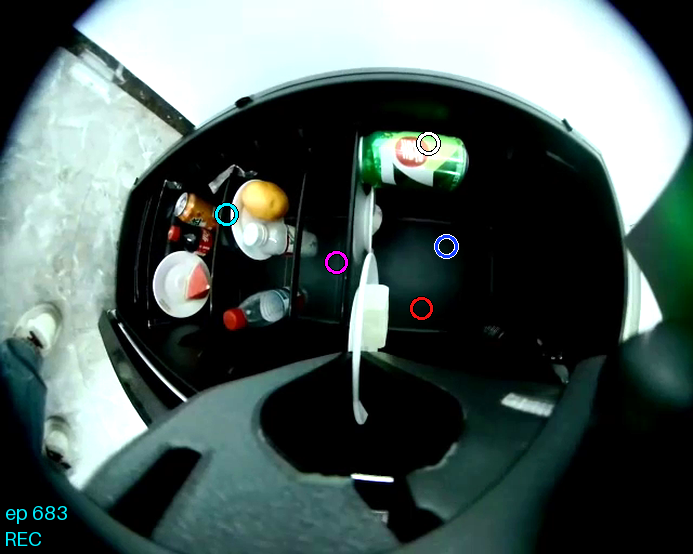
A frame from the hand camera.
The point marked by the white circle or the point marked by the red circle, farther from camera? point marked by the red circle
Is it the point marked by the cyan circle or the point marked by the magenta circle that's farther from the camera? point marked by the magenta circle
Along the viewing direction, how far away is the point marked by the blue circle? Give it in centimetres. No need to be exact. 37
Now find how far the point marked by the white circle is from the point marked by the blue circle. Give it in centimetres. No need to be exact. 30
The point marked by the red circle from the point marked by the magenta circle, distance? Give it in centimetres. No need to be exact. 24
